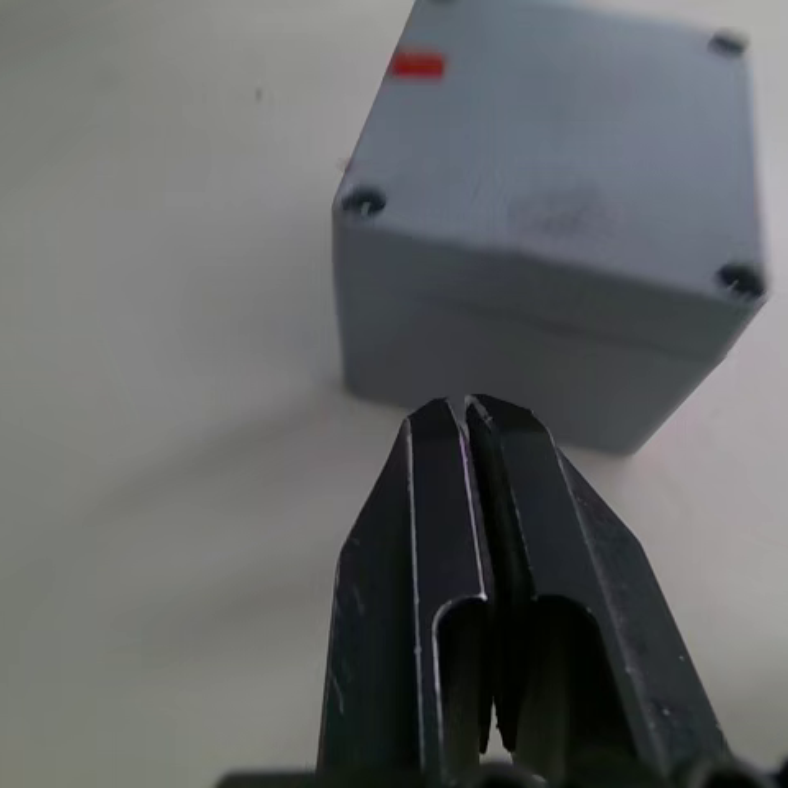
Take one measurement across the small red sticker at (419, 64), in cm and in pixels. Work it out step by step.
Actual size ≈ 1.0 cm
Endpoints: (391, 64), (444, 64)
Size in pixels = 444 - 391 = 53 px
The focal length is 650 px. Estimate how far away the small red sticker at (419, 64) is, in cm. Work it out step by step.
Depth = focal length × actual size / size in pixels = 650 × 1.0 / 53 = 12.3 cm
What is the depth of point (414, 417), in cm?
10.2
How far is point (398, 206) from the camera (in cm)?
10.4
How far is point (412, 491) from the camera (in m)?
0.072
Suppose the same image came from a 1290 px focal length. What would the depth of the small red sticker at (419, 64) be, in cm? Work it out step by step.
Depth = focal length × actual size / size in pixels = 1290 × 1.0 / 53 = 24.3 cm
